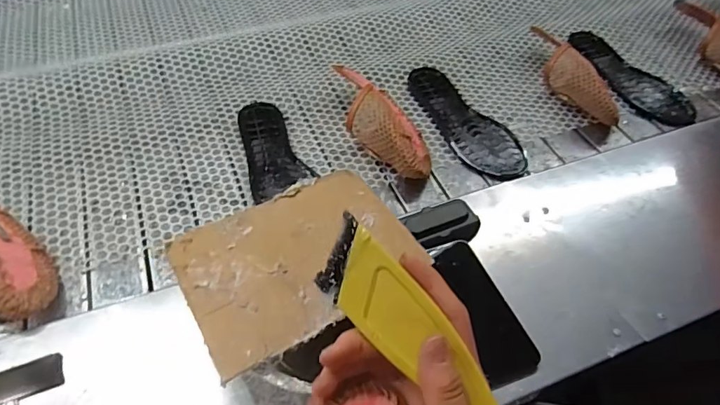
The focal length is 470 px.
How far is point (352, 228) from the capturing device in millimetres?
298

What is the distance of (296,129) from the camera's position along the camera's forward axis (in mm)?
701

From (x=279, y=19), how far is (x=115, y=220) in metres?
0.478

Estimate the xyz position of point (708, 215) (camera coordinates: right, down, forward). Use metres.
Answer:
(0.435, 0.016, 0.591)

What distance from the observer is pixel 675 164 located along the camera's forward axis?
64.2 cm

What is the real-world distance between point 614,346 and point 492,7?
0.675 m

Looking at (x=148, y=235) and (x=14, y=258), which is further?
(x=148, y=235)

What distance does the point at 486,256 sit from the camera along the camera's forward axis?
54.9 centimetres

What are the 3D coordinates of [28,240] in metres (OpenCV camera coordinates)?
(-0.383, 0.044, 0.529)

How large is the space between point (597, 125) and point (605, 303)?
32.7cm

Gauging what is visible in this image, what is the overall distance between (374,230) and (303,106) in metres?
0.336

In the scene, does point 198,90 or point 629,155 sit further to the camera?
point 198,90

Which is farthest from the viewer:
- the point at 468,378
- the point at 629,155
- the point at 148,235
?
the point at 629,155

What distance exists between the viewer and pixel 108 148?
653 millimetres

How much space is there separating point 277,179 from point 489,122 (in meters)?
0.329

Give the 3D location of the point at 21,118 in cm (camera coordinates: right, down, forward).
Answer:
(-50.7, -12.7, 68.7)

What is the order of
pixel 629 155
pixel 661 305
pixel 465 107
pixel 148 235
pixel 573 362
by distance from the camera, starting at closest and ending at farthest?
1. pixel 573 362
2. pixel 661 305
3. pixel 148 235
4. pixel 629 155
5. pixel 465 107

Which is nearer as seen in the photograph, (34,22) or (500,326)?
(500,326)

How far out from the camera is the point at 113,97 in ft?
2.366

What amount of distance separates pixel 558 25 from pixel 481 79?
224mm

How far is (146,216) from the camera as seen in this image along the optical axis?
23.30 inches

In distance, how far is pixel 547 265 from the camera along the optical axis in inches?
21.44

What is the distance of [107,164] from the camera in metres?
0.638
